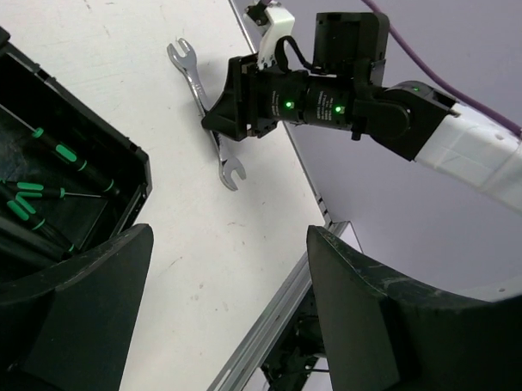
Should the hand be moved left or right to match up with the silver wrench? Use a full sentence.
With the gripper as reference, the silver wrench sits to the left.
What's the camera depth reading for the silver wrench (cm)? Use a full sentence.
Relative to the camera, the silver wrench sits at a depth of 47.6 cm.
